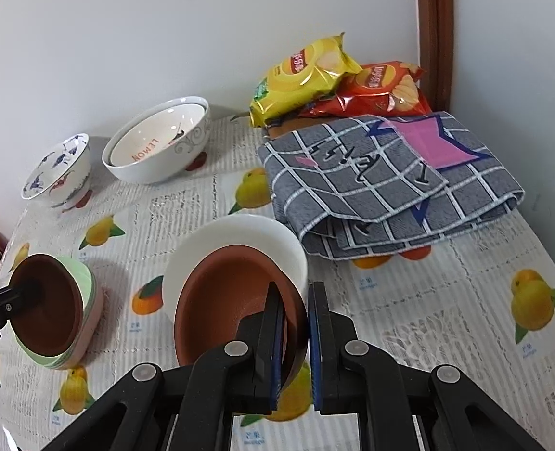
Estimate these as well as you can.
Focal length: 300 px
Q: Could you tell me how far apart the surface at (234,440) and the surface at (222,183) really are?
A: It comes to 299 millimetres.
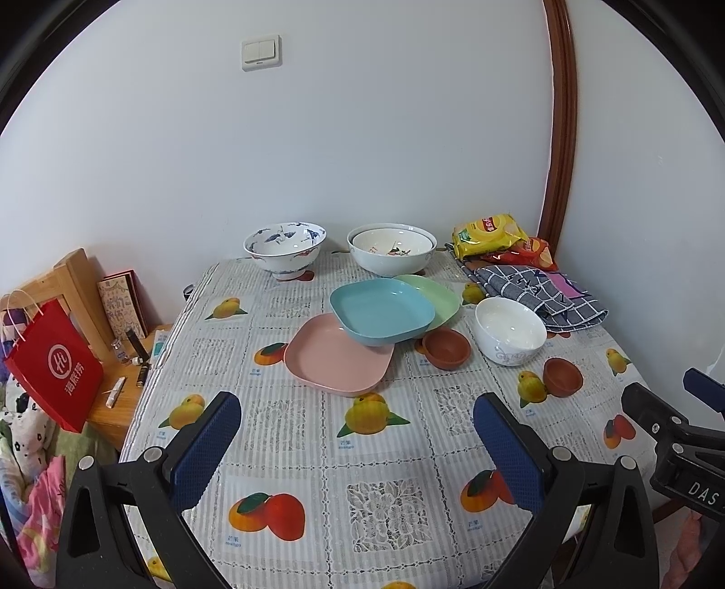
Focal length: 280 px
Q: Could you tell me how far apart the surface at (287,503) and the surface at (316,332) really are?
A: It comes to 254 millimetres.
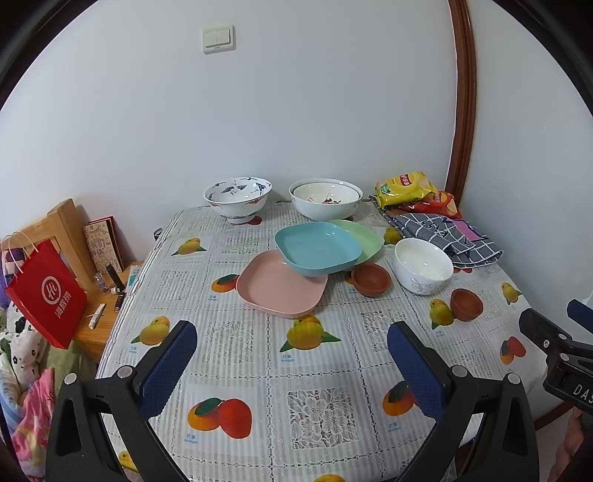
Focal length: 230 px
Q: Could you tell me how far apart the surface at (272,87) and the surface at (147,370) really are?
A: It comes to 668 millimetres.
